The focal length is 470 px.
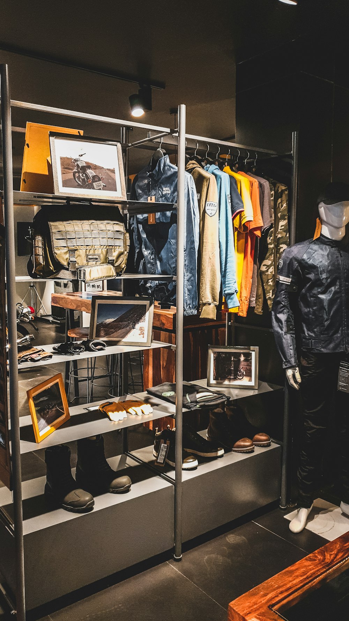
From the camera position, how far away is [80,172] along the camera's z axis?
2.12 metres

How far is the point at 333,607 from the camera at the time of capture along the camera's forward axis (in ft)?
4.82

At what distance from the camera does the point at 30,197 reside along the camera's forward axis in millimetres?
2123

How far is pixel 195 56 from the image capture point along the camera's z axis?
130 inches

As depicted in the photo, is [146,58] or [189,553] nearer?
[189,553]

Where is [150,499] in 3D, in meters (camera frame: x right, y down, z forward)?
(-0.12, 0.97, 2.40)

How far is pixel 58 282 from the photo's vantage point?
36.9ft

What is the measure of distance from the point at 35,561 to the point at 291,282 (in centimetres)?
192

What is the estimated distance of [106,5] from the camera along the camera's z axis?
2594mm

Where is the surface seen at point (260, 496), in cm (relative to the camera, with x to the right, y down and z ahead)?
(54, 116, 292)

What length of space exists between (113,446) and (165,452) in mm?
1460

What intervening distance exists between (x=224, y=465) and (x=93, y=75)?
3.14 m

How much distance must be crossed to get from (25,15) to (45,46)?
51 centimetres

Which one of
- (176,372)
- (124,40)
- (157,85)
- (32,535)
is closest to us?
(32,535)

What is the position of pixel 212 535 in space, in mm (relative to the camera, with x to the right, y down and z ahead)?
(223, 1308, 2713)

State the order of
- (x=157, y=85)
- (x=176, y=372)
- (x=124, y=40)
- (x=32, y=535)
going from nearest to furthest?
(x=32, y=535) < (x=176, y=372) < (x=124, y=40) < (x=157, y=85)

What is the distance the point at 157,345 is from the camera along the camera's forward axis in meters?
2.55

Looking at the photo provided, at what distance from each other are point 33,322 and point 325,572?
409 inches

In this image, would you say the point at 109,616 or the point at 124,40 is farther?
the point at 124,40

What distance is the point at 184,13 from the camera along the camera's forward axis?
2.67 m

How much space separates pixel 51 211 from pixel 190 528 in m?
1.83

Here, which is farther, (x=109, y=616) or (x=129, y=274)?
(x=129, y=274)

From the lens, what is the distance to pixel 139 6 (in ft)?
8.56
